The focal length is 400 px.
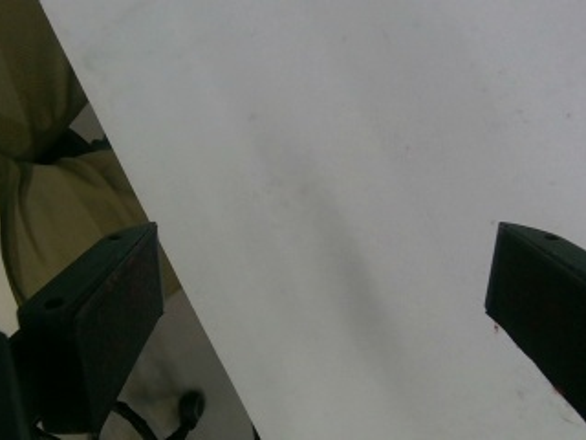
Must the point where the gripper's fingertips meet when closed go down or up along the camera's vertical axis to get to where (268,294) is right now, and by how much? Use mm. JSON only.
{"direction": "down", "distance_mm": 34}

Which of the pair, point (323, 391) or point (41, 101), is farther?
point (41, 101)

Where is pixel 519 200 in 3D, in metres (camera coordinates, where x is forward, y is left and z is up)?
(0.205, -0.116, 0.010)

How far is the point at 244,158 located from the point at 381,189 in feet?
0.24

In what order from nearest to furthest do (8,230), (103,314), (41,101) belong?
(103,314) < (8,230) < (41,101)

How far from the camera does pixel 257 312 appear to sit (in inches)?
8.55

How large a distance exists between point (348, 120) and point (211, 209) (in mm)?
87

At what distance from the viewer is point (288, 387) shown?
0.717 ft

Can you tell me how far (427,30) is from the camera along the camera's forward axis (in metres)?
0.20

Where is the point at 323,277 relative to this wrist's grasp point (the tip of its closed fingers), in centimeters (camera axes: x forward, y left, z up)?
(10.1, -0.9, -2.4)

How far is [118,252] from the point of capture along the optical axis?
7.9 centimetres

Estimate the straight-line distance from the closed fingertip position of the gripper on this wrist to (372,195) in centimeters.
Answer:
10.5

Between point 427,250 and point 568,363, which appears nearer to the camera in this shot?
point 568,363

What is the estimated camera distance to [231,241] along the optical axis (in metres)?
0.22

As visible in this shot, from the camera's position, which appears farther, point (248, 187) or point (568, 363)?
point (248, 187)

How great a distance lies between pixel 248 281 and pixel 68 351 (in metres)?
0.16

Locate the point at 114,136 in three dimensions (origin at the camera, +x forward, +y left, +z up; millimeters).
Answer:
(217, 98, 46)

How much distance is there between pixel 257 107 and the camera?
211 mm

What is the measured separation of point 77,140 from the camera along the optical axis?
0.43 m

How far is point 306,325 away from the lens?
21.6cm

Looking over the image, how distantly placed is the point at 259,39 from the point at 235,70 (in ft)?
0.07

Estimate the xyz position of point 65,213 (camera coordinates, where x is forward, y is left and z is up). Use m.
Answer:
(0.313, 0.182, 0.005)

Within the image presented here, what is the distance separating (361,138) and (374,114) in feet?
0.05

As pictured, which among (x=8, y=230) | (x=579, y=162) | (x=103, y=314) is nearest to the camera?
(x=103, y=314)

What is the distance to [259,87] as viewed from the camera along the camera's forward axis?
0.691 feet

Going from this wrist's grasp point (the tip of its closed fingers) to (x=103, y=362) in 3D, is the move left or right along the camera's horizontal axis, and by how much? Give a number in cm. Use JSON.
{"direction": "left", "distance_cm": 4.0}
